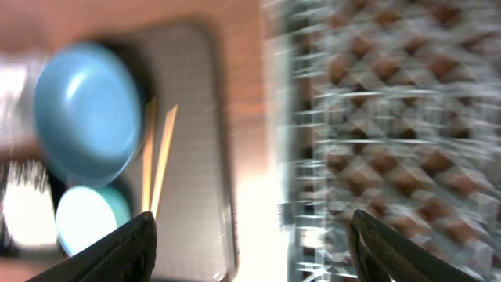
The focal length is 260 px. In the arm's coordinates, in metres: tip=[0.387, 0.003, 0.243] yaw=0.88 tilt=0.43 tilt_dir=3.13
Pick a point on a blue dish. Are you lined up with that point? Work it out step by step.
Blue dish: at (88, 101)
Going straight down, the gripper lands at: (300, 149)
Offset right in the picture: about -0.348 m
Offset up in the picture: about 0.064 m
Picture right, in the arm's axes = (cos(yaw), sin(yaw)) = (cos(0.88), sin(0.88)) = (0.637, 0.771)
Picture up, in the arm's axes = (-sin(yaw), cos(yaw)) = (-0.771, 0.637)
Move = offset right * picture right + offset up * picture up = -0.348 * (0.637, 0.771) + 0.064 * (-0.771, 0.637) = (-0.271, -0.228) m
New position = tip + move = (0.387, 0.003) + (-0.271, -0.228) = (0.116, -0.225) m
Distance to move = sqrt((-0.271)^2 + (-0.228)^2) = 0.354 m
Lined up (within 0.02 m)? 0.354 >= 0.02, so no
